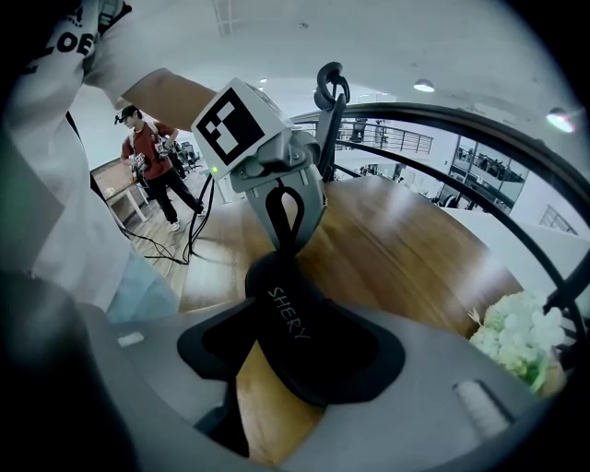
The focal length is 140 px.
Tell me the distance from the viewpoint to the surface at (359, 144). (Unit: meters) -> ~0.658m
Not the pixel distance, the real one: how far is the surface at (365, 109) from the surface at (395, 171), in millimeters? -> ~4689mm
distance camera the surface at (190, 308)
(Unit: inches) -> ~5.9in
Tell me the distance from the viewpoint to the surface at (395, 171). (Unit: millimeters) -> ~3765mm
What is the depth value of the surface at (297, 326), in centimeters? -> ~9.1cm
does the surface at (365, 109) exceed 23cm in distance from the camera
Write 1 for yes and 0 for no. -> 1
